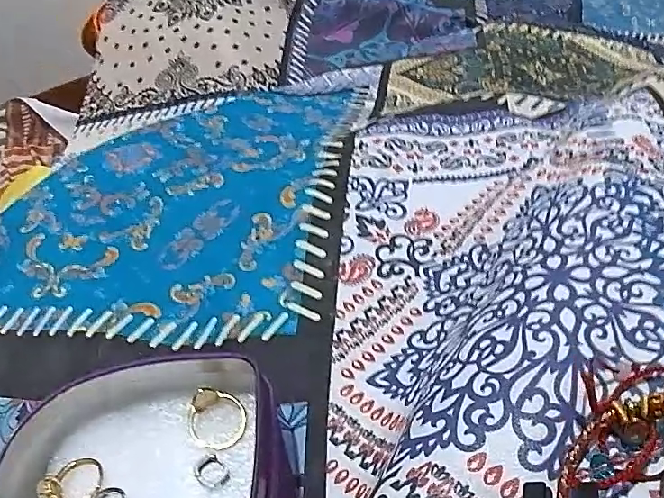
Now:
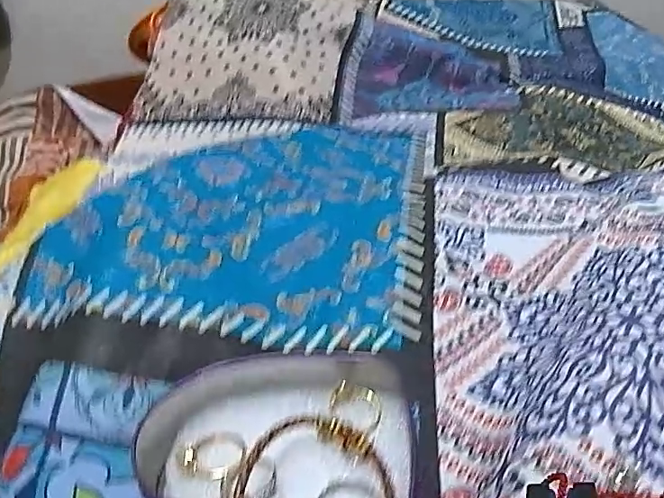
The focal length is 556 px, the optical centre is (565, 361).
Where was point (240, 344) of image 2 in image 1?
[127, 347]
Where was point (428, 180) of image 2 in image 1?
[351, 134]
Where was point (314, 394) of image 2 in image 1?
[181, 405]
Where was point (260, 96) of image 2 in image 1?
[203, 74]
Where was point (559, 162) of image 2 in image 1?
[506, 97]
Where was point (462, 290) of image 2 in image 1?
[375, 256]
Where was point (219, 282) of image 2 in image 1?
[113, 281]
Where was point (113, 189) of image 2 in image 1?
[22, 197]
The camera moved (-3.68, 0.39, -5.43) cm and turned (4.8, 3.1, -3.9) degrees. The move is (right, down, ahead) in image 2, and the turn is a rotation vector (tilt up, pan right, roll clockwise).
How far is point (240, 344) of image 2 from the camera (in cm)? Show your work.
Same point in image 1: (127, 347)
Lens distortion: too large to triangulate
Depth ≈ 20.8 cm
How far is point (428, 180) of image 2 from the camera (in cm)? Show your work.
Same point in image 1: (351, 134)
Lens distortion: too large to triangulate
Depth ≈ 31.7 cm
